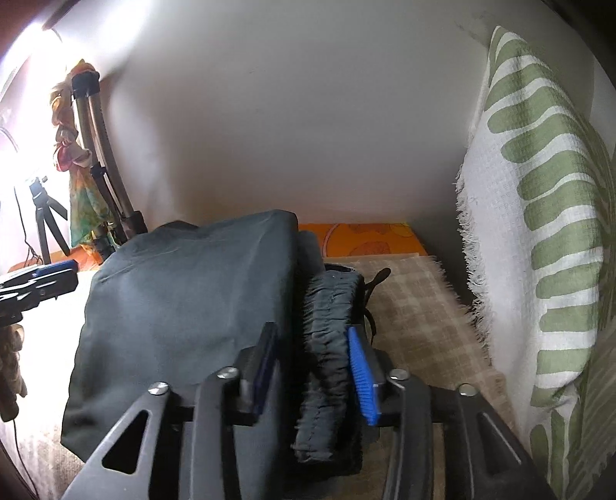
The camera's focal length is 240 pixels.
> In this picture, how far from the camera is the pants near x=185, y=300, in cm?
16.7 centimetres
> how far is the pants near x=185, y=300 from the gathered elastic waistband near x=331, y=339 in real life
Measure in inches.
4.6 inches
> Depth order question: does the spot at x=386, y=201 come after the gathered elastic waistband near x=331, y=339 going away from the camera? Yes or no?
yes
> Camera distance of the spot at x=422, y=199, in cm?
34.6 centimetres
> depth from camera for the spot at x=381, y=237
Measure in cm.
35.5 centimetres
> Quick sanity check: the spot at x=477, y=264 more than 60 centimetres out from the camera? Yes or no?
no
